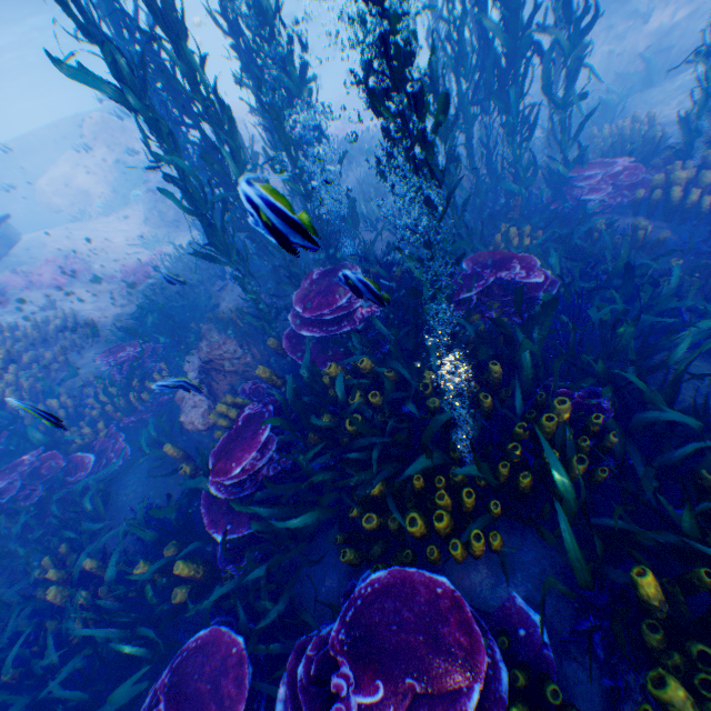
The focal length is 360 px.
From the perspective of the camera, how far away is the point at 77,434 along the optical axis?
6.96 metres

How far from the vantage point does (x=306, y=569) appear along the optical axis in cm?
389

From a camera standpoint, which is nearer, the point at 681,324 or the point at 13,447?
the point at 681,324

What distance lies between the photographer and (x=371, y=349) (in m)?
4.82

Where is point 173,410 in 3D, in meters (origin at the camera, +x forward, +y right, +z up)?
(7.36, -3.76, -1.14)

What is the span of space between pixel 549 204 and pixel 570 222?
578mm

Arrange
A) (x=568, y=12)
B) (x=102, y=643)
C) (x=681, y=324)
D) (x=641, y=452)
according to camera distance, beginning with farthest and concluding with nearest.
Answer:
1. (x=568, y=12)
2. (x=681, y=324)
3. (x=102, y=643)
4. (x=641, y=452)

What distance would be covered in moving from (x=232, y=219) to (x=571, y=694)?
249 inches

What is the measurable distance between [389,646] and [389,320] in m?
3.49

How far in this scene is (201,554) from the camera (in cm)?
476

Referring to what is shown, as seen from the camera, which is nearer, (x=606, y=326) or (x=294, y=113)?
(x=606, y=326)

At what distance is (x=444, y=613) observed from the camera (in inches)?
97.9

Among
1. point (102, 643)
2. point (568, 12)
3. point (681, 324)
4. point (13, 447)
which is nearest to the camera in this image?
point (102, 643)

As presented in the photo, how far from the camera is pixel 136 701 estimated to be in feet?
12.0

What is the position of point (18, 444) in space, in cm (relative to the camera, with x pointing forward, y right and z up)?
(671, -637, -169)

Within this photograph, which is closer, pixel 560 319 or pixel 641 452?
pixel 641 452

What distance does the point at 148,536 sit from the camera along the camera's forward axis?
456 cm

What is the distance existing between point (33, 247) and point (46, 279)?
4141 millimetres

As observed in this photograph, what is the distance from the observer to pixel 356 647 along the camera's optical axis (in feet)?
8.10

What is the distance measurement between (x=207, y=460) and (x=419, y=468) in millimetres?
3130

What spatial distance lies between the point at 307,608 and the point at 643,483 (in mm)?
3321

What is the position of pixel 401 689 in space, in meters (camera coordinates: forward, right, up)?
(2.30, 0.30, -2.16)

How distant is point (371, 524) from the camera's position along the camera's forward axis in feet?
11.1
